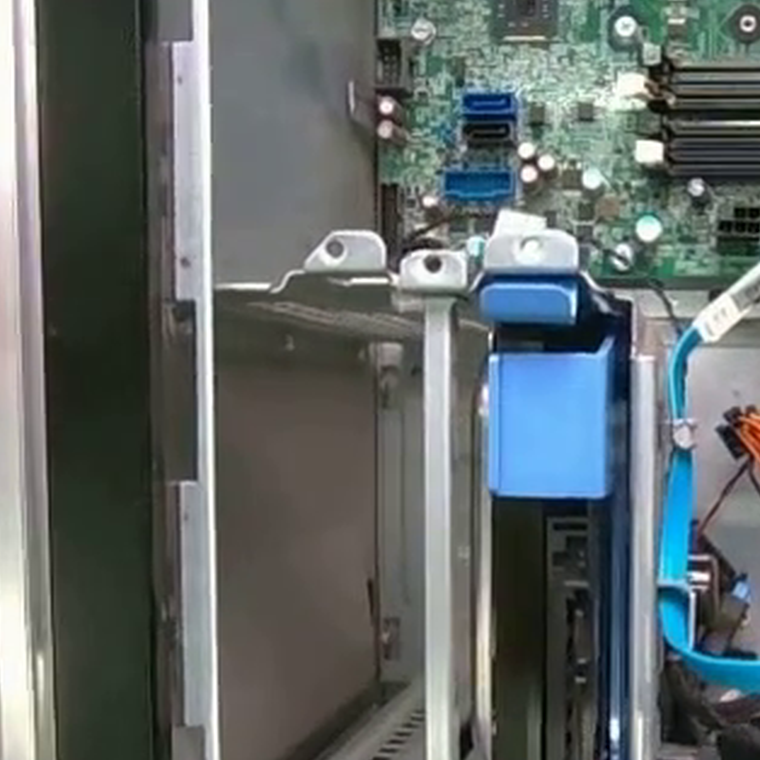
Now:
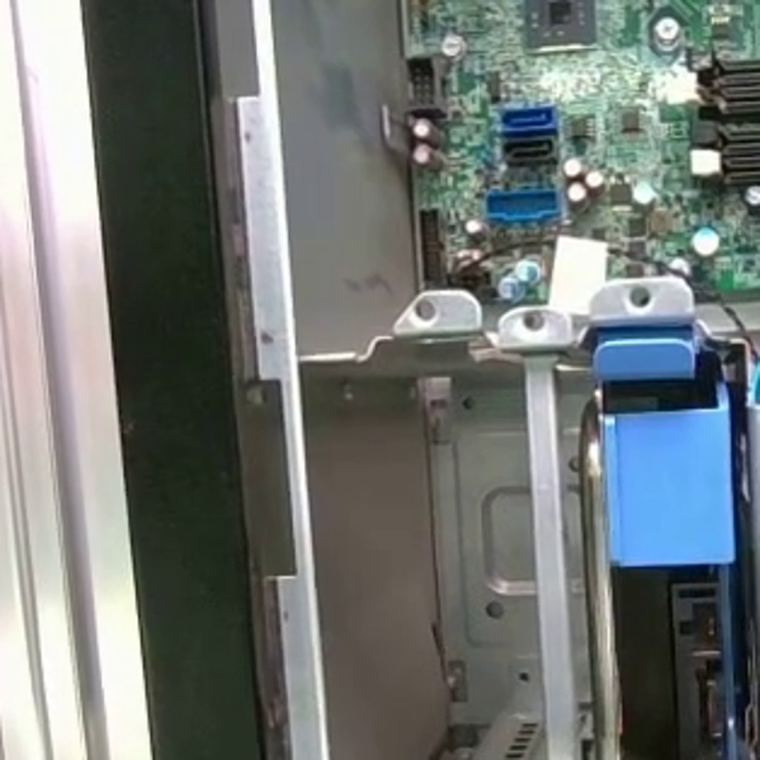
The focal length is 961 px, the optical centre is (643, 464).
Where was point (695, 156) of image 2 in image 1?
[640, 145]
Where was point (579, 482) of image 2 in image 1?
[472, 424]
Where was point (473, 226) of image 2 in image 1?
[429, 201]
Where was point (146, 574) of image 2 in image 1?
[58, 469]
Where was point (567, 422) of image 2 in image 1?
[466, 367]
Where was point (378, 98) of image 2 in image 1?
[346, 73]
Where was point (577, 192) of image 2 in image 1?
[529, 174]
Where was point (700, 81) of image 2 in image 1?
[650, 76]
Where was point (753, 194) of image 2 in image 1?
[695, 186]
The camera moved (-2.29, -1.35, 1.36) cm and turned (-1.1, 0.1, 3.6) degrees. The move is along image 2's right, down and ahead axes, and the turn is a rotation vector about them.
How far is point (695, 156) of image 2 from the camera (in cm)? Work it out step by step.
Same point in image 1: (640, 145)
Lens distortion: small
With the camera's turn undone = (640, 145) rotated by (1.1, -0.1, -3.6) degrees = (618, 125)
Disparity in x = 618 - 695 = -77 px
Pixels from centre = 618 - 643 = -25 px
Depth = (focal length · move right - pixels from centre · move ahead) / disparity = (961 · (-2.29) - (-25) · 1.36) / (-77) = (-2200.69 - (-34)) / (-77) = -2166.69 / (-77) = 28.1 cm
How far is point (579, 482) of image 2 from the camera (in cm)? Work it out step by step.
Same point in image 1: (472, 424)
Lens distortion: small
With the camera's turn undone = (472, 424) rotated by (1.1, -0.1, -3.6) degrees = (467, 416)
Disparity in x = 467 - 579 = -112 px
Pixels from centre = 467 - 643 = -176 px
Depth = (focal length · move right - pixels from centre · move ahead) / disparity = (961 · (-2.29) - (-176) · 1.36) / (-112) = (-2200.69 - (-239.36)) / (-112) = -1961.33 / (-112) = 17.5 cm
